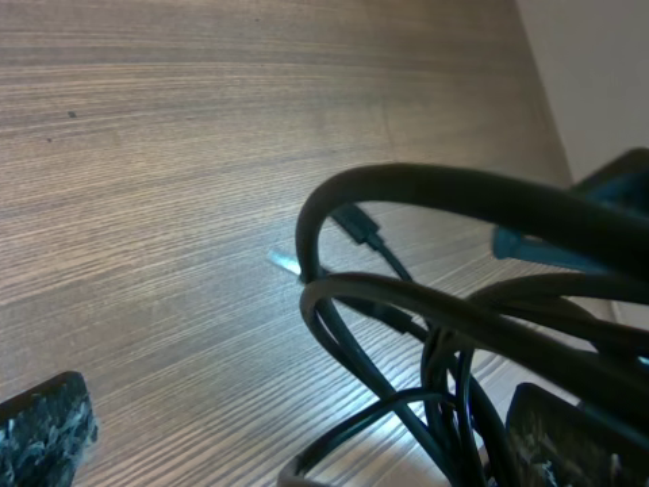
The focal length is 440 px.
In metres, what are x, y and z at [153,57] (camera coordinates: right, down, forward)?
(-0.141, -0.153, 0.354)

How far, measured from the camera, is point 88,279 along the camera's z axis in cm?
29.4

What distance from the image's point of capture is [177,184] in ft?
1.14

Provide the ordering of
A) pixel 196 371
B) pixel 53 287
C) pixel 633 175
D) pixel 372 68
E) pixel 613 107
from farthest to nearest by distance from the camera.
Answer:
1. pixel 613 107
2. pixel 372 68
3. pixel 196 371
4. pixel 53 287
5. pixel 633 175

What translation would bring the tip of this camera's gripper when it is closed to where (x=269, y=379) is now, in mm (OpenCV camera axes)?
(-41, 80, 272)

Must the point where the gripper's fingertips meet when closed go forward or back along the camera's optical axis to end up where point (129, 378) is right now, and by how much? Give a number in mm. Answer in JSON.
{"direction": "forward", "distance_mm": 204}

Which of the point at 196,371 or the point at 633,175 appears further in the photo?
the point at 196,371

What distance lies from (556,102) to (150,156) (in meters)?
0.76

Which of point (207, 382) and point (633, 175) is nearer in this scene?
point (633, 175)

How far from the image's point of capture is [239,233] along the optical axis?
375mm

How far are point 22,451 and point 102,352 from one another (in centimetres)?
24.5

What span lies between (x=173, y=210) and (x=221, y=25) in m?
0.19

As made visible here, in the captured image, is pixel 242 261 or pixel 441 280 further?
pixel 441 280

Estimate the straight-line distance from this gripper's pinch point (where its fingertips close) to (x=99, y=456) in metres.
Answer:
0.26

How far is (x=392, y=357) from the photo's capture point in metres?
0.46

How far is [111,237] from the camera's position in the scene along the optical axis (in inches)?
12.13

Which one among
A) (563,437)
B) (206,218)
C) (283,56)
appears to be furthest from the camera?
(283,56)

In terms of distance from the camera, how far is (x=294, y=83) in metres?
0.44

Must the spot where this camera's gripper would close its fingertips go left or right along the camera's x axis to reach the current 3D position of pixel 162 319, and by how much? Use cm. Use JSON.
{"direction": "left", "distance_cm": 11.5}

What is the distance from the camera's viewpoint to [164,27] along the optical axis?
0.36m

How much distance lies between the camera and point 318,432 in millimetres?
387

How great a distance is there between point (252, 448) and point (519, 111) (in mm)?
671

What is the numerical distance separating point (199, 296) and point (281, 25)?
0.960 ft

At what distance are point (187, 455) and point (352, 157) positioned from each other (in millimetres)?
323

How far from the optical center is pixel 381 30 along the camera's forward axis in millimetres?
551

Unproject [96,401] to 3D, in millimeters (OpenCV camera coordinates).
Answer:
(-152, 105, 284)

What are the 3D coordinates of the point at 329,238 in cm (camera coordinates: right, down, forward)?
(0.4, -0.5, 43.6)
